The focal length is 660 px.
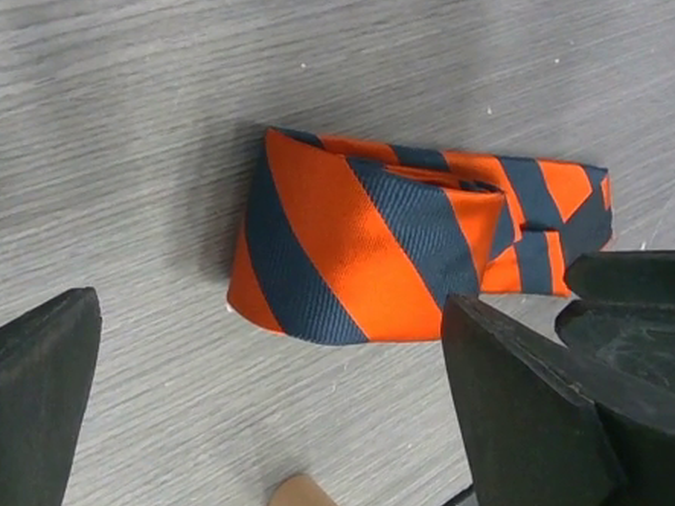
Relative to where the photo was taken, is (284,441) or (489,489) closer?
(489,489)

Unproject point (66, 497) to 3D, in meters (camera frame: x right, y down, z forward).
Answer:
(-0.090, 0.081, 0.213)

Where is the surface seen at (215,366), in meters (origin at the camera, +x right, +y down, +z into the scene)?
(-0.044, 0.040, 0.233)

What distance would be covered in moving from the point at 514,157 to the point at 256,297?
0.498 ft

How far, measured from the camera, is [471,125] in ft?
0.896

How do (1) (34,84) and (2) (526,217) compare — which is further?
(2) (526,217)

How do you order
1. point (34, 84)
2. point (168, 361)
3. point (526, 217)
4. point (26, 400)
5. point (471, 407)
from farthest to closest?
point (526, 217) → point (168, 361) → point (34, 84) → point (471, 407) → point (26, 400)

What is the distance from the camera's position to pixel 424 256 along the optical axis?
195 mm

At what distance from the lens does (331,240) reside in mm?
186

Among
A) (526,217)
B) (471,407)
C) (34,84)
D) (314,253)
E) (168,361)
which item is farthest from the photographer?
(526,217)

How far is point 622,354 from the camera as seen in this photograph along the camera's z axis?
0.185 m

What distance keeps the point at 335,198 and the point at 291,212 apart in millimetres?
14

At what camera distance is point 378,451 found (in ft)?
1.029

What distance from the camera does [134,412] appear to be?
21.8cm

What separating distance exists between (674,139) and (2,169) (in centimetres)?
35.8

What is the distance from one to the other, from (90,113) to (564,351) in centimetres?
13.3

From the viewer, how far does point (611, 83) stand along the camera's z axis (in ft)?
1.073

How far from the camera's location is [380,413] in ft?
0.999

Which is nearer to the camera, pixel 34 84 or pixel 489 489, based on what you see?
pixel 489 489

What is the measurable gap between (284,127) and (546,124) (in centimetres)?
14.5

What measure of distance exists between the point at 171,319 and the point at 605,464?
0.159 metres

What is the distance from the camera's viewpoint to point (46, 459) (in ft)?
0.371

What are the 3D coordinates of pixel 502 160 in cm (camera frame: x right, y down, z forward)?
(6.9, -4.0, 28.6)
